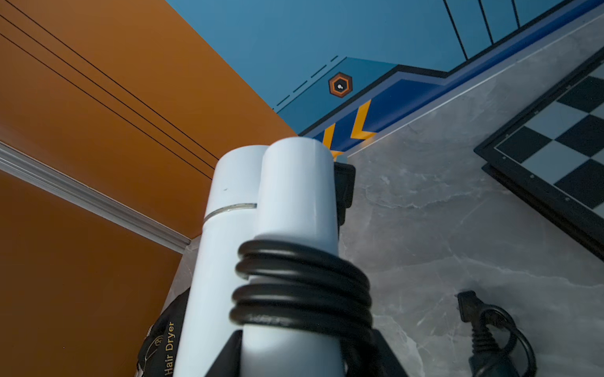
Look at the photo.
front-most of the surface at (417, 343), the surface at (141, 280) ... the surface at (417, 343)
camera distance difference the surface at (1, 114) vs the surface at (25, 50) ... 11.1 centimetres
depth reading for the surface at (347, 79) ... 48.0 centimetres
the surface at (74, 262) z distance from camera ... 71.7 centimetres
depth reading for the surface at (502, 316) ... 22.5 centimetres
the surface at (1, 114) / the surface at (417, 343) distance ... 91.4 centimetres
